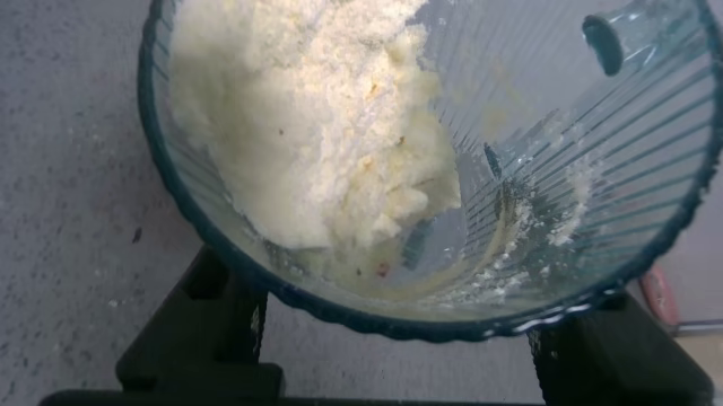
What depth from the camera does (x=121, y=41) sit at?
294mm

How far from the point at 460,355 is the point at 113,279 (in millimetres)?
373

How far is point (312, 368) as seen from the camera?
0.312 meters

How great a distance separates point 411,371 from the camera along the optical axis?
1.256 ft

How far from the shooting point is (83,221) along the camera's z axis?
9.41 inches

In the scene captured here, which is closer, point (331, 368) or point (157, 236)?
point (157, 236)

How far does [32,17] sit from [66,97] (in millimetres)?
63

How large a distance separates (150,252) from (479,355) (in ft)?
1.304

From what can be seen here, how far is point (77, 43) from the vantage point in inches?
10.71

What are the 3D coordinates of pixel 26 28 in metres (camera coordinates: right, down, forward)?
(-0.232, -0.125, 0.254)

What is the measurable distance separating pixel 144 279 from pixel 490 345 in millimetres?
422

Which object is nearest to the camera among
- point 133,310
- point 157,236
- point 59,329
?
point 59,329

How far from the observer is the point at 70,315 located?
220 millimetres

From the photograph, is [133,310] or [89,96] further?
[89,96]

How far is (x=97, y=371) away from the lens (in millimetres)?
220

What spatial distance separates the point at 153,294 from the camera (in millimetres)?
252

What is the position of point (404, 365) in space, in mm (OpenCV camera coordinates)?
(48, 165, 380)
